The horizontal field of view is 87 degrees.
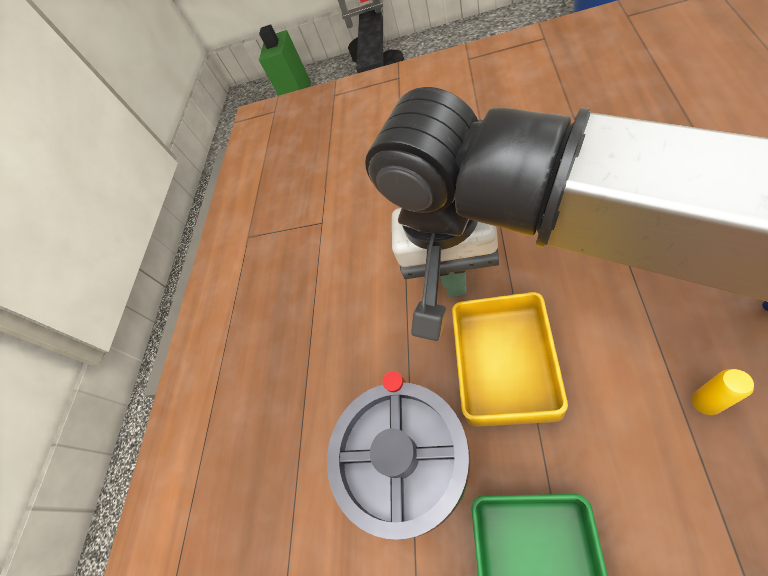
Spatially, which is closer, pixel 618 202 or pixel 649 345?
pixel 618 202

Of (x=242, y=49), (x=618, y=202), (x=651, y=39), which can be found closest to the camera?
(x=618, y=202)

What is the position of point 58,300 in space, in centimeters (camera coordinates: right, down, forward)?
(-104.6, 4.0, 130.4)

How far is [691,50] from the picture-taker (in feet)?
1.803

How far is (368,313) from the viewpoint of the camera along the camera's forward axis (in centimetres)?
48.6

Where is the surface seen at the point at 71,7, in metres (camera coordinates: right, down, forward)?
(-1.244, -1.117, 1.615)

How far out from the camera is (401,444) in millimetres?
326

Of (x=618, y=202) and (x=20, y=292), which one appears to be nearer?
(x=618, y=202)

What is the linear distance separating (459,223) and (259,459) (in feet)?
1.059

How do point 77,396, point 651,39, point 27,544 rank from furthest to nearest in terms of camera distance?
point 77,396, point 27,544, point 651,39

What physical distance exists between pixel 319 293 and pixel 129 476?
1.386 m

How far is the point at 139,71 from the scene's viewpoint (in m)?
1.918

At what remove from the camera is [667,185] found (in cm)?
22.2

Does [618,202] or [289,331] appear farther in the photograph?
[289,331]

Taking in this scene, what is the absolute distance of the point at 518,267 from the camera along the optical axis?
0.461 metres

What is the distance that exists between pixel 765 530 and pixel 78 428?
1742 millimetres

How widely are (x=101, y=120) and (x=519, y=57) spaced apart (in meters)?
1.613

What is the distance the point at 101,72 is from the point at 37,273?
0.983 meters

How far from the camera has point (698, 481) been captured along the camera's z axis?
323 mm

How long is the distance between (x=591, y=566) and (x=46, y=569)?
163.5 cm

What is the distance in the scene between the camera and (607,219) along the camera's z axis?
0.794ft

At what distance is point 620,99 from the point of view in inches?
21.33

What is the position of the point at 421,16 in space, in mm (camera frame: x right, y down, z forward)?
(209, -1513, 2260)
